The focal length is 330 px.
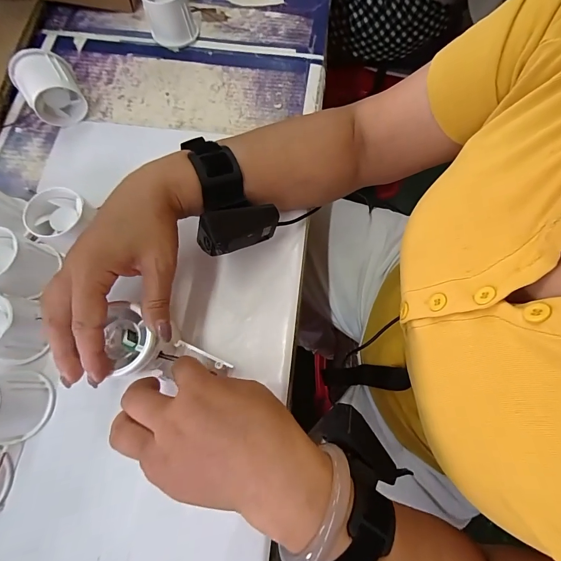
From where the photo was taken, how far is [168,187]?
0.26m

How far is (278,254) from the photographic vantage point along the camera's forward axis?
338mm

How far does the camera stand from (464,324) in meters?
0.20

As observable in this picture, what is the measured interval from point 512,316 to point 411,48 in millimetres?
753

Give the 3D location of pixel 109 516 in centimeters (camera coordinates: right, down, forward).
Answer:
(-13.7, 19.3, 28.4)

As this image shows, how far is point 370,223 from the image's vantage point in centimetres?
47.5

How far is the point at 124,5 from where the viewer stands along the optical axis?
0.45 meters

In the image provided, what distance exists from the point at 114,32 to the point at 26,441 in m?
0.48

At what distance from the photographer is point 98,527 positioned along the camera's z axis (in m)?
0.28

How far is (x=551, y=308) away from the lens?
155mm

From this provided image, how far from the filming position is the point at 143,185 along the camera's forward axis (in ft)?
0.83

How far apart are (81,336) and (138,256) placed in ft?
0.21

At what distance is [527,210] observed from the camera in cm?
17.4

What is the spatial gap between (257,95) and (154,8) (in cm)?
14.6

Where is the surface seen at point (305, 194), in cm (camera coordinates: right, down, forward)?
(2.8, -8.6, 32.2)

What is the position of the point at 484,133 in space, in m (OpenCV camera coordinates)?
(0.141, -0.100, 0.208)

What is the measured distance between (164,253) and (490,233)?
8.89 inches

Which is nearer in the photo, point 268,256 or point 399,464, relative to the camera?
point 268,256

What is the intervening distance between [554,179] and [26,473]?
43.4 centimetres

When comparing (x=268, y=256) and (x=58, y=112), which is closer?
(x=268, y=256)

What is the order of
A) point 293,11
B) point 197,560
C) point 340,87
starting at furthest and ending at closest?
point 340,87, point 293,11, point 197,560

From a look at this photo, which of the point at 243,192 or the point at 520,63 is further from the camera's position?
the point at 243,192

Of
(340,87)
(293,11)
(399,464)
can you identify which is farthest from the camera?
(340,87)
